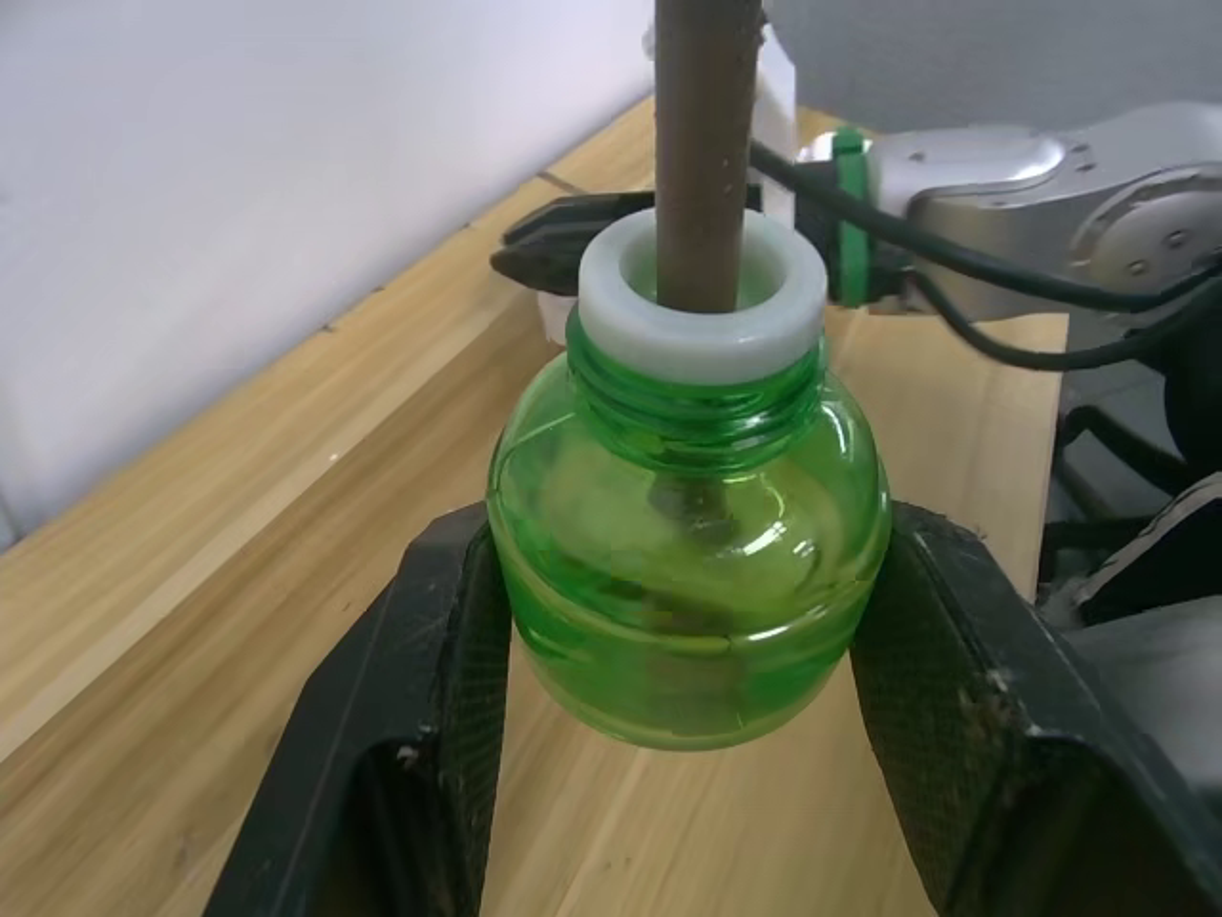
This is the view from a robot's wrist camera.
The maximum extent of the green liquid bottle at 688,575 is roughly 0.06 m.
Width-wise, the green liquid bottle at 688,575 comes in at 0.04 m.
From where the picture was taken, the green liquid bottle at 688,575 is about 0.07 m away.
